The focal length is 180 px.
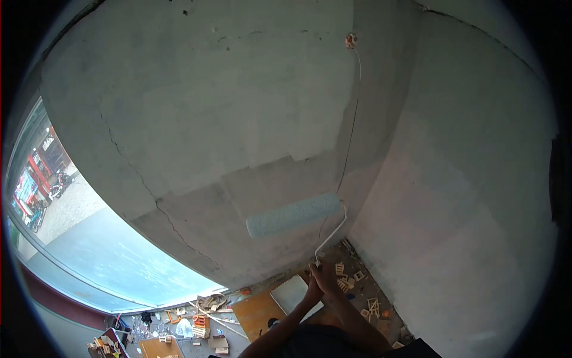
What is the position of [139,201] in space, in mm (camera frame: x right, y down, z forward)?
(-583, 85, 558)

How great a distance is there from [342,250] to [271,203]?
1816 millimetres

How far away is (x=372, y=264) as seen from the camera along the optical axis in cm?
190.1

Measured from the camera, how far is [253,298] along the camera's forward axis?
124.7 cm

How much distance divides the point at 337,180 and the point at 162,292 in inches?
81.25

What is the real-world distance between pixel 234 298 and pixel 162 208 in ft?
6.050

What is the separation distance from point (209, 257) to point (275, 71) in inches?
46.63

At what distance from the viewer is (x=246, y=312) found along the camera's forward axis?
1.153 meters

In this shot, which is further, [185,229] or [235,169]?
[185,229]

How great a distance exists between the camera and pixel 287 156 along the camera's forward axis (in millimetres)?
803

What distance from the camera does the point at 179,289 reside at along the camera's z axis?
1.470 m

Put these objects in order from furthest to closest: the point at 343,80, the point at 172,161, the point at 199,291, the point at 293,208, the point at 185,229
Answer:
the point at 199,291
the point at 185,229
the point at 343,80
the point at 172,161
the point at 293,208

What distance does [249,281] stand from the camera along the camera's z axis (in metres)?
1.891

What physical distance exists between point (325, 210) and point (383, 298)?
238.4 cm

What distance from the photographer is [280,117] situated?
638 millimetres

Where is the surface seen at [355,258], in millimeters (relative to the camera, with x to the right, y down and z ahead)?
(971, 1081, 2237)

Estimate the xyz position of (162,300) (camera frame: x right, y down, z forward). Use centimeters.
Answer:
(-151.6, 148.8, 150.5)

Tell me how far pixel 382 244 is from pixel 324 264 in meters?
1.494

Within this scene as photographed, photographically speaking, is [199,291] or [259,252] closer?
[259,252]

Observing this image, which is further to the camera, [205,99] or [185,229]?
[185,229]

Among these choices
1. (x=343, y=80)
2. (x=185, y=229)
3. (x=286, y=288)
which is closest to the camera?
(x=343, y=80)

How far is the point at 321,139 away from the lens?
0.828 meters

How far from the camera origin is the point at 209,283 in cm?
156.1
